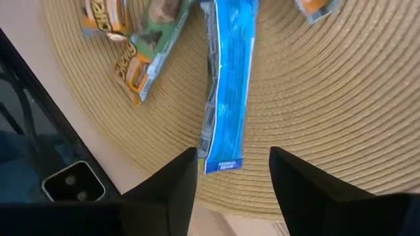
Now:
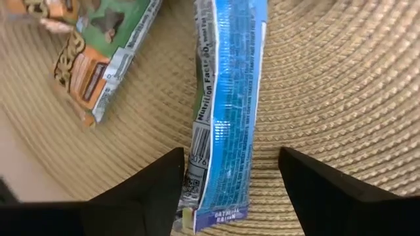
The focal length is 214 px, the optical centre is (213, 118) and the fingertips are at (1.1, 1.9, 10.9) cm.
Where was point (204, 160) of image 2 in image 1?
[212, 127]
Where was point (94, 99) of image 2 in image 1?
[141, 86]
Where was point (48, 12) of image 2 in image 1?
[112, 28]
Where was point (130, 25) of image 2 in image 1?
[165, 38]
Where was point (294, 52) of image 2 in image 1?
[276, 55]
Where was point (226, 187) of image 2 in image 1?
[225, 145]
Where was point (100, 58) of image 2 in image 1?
[146, 59]
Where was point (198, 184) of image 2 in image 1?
[207, 142]
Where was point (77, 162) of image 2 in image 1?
[127, 129]
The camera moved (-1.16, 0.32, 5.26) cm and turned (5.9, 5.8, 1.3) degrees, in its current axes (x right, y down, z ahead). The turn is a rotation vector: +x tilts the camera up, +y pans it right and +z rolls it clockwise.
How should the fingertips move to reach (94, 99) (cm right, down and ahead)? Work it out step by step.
Same point in image 1: (141, 86)
Lens distortion: small
Without the rotation = (141, 86) rotated by (-5.9, -5.8, -1.3) degrees = (116, 109)
Shift in x = 116 - 94 = 22 px
Pixels from centre = 116 - 213 = -97 px
Depth = (focal length · move right - pixels from centre · move ahead) / shift = (214 · (-1.16) - (-97) · 5.26) / 22 = (-248.24 - (-510.22)) / 22 = 261.98 / 22 = 11.9 cm
Right of the camera = (x - centre x) · depth / focal length = (94 - 213) · 11.9 / 214 = -6.6 cm
Down from the camera = (y - centre y) · depth / focal length = (99 - 118) · 11.9 / 214 = -1.1 cm
Offset = (right, down, depth) - fingertips = (-6.6, -1.1, 11.9) - (1.1, 1.9, 10.9) = (-7.7, -3.0, 1.0) cm
Between the fingers? no
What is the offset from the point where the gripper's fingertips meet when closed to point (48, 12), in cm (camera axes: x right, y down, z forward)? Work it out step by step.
Same point in image 1: (112, 28)
Lens distortion: small
Without the rotation = (112, 28) rotated by (-5.9, -5.8, -1.3) degrees = (87, 51)
Shift in x = 87 - 48 = 39 px
Pixels from centre = 87 - 213 = -126 px
Depth = (focal length · move right - pixels from centre · move ahead) / shift = (214 · (-1.16) - (-126) · 5.26) / 39 = (-248.24 - (-662.76)) / 39 = 414.52 / 39 = 10.6 cm
Right of the camera ≈ -8.3 cm
Down from the camera ≈ -5.4 cm
Offset = (right, down, depth) - fingertips = (-8.3, -5.4, 10.6) - (1.1, 1.9, 10.9) = (-9.4, -7.3, -0.3) cm
Between the fingers? no
